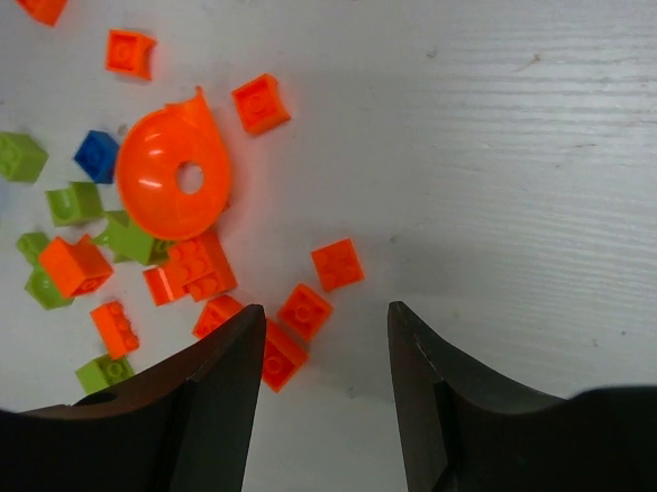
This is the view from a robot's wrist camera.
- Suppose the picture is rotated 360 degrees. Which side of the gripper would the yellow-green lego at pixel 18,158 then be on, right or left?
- Left.
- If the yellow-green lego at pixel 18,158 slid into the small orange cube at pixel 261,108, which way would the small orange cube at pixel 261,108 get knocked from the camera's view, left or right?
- Right.
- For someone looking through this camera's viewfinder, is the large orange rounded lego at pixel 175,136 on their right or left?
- Left.
